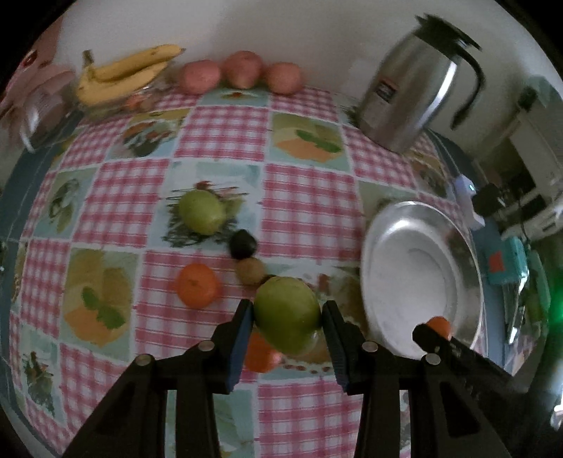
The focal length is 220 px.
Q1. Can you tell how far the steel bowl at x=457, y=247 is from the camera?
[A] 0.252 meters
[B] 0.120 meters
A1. A

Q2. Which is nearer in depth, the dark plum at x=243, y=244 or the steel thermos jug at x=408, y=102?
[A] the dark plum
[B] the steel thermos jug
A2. A

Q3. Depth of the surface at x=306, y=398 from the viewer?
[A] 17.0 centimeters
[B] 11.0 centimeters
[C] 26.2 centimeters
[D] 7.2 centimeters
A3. A

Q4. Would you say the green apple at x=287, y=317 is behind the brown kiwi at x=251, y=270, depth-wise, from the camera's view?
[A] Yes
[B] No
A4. B

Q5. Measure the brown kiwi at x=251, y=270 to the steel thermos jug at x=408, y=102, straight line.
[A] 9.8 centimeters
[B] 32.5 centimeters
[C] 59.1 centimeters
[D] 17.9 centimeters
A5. B

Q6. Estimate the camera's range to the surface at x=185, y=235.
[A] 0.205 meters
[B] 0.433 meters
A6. A

